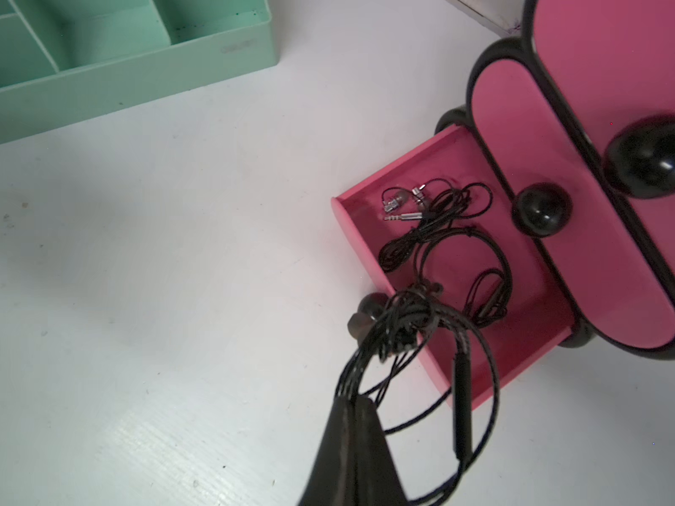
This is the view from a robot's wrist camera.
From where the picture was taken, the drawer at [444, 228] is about 9.4 inches away.
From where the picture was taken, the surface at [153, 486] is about 8.0 inches away.
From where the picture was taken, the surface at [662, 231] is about 4.9 inches away.
